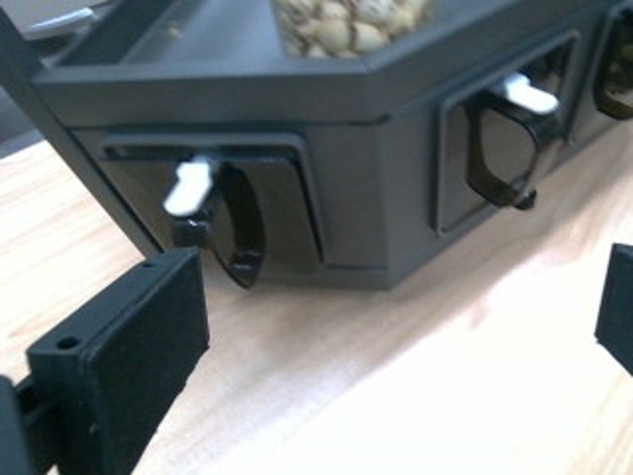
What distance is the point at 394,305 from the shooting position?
0.245 metres

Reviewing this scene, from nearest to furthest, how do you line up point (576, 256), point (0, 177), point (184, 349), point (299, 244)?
point (184, 349)
point (299, 244)
point (576, 256)
point (0, 177)

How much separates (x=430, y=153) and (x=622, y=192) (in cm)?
17.8

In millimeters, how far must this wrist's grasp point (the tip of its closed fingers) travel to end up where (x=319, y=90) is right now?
73

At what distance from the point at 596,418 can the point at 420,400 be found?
0.084 meters

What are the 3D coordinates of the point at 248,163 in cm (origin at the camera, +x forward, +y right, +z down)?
(17.1, -2.6, -2.9)

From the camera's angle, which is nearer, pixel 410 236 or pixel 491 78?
pixel 491 78

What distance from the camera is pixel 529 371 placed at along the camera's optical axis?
0.694ft

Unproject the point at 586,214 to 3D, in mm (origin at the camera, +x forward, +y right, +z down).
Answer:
(264, 176, -15)

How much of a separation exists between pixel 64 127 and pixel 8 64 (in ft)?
0.093

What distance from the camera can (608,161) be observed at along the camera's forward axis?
290 millimetres

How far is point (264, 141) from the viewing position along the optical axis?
16.7cm

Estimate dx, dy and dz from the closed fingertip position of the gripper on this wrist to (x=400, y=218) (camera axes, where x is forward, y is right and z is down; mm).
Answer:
(88, 20, -17)

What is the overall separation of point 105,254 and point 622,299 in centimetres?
29.6

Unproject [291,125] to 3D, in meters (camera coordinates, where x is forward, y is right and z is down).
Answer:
(0.164, -0.009, -0.042)

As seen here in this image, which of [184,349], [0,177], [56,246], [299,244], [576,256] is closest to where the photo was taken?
[184,349]

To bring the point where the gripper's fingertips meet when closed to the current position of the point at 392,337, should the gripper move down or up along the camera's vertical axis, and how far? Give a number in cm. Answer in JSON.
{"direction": "down", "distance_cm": 4.7}

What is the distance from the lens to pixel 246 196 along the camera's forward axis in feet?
0.593

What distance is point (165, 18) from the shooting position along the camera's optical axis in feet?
0.924

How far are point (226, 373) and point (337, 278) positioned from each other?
3.05 inches

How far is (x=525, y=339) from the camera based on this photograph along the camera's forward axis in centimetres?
22.2

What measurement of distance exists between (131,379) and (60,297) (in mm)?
246

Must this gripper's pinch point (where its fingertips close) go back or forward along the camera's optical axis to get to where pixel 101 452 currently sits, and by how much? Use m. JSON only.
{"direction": "back", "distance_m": 0.048}

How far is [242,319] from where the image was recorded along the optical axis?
0.831 feet

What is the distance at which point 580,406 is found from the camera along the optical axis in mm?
198

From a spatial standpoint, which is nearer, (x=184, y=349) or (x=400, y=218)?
(x=184, y=349)

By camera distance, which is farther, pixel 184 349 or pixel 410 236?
pixel 410 236
